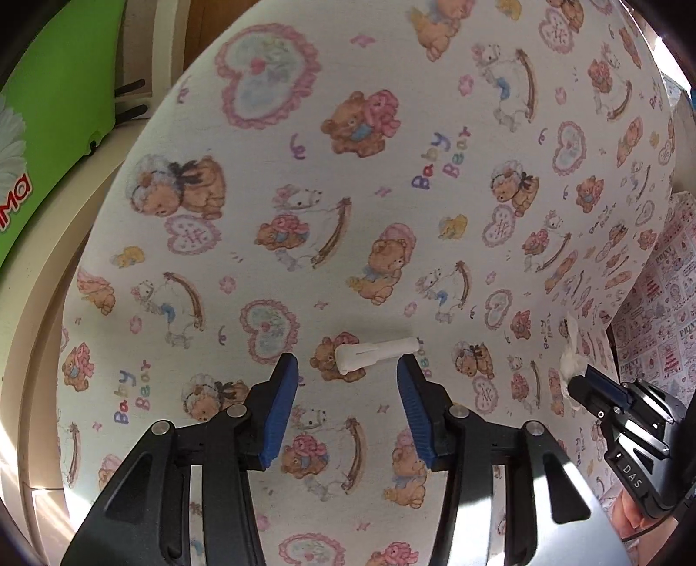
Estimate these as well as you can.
the point at column 288, row 79 depth value: 6 cm.
the point at column 514, row 402 or the point at column 206, row 199 in front: The point at column 206, row 199.
the point at column 346, row 257 observed depth: 14 cm.
more distant of the point at column 214, row 367 / the point at column 322, row 339: The point at column 322, row 339.
depth reading for the point at column 260, row 215: 10 cm.
